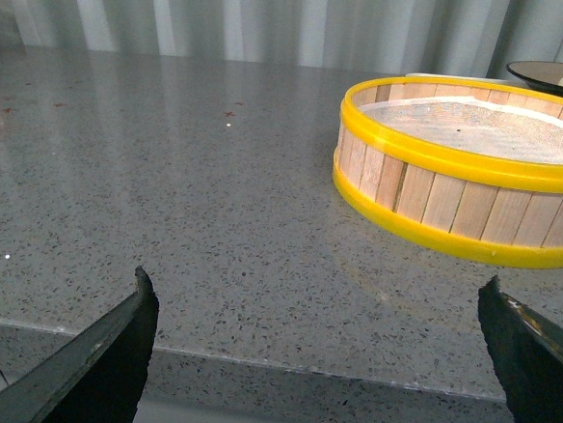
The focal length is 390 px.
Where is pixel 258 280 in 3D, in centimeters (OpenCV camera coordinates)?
(-1.3, 3.9, 21.6)

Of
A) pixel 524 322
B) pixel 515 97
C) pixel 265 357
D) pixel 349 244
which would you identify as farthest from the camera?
pixel 515 97

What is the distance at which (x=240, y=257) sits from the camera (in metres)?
0.232

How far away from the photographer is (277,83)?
65.0 centimetres

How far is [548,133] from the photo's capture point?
35.3 cm

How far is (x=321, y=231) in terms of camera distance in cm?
26.2

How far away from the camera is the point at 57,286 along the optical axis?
20.5 centimetres

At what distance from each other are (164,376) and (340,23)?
0.717 meters

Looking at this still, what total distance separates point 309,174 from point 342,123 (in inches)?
2.37

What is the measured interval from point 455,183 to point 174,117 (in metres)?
0.341

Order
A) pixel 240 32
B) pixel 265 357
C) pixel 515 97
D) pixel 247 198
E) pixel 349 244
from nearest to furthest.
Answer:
1. pixel 265 357
2. pixel 349 244
3. pixel 247 198
4. pixel 515 97
5. pixel 240 32

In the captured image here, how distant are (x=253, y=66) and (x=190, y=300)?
65.0cm

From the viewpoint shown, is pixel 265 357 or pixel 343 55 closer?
pixel 265 357

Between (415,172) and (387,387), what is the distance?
127 millimetres

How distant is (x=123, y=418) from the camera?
82 millimetres

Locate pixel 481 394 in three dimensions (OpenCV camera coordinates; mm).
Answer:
(85, 78, 161)

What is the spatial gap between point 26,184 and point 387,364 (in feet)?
0.966

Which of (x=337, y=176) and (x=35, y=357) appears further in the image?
(x=337, y=176)

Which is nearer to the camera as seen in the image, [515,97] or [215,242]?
[215,242]

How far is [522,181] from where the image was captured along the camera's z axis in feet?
0.683

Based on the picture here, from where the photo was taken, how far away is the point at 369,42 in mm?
750

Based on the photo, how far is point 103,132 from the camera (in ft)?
1.330

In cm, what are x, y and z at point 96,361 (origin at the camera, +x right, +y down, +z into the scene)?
(-3.4, 2.8, 7.0)
